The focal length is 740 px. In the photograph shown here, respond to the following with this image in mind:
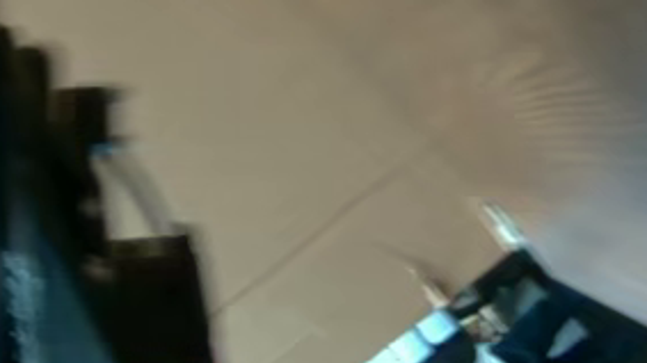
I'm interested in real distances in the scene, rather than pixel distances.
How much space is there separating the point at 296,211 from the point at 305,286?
8.9 cm

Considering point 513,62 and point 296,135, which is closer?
point 513,62

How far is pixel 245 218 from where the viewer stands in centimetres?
86.2

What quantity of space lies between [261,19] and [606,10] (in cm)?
58.7

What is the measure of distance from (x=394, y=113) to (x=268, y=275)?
23.7cm

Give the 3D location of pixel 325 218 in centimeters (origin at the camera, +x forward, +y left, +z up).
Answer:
(86.3, 0.0, -4.2)

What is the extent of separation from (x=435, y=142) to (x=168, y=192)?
310mm

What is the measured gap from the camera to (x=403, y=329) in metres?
0.875

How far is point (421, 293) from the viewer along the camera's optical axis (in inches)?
34.25

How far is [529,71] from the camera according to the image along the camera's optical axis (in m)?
0.422

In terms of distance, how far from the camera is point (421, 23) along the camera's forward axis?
20.73 inches

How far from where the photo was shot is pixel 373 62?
78.3cm

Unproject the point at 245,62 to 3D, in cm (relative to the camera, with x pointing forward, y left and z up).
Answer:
(84.6, 9.1, 13.7)

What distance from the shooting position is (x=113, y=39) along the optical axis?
841 mm

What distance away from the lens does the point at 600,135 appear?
40.4 centimetres

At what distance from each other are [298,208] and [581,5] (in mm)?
578

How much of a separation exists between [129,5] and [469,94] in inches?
17.85

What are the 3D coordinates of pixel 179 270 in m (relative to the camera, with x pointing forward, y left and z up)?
(0.205, 0.041, -0.025)

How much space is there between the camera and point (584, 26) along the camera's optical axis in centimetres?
32.4
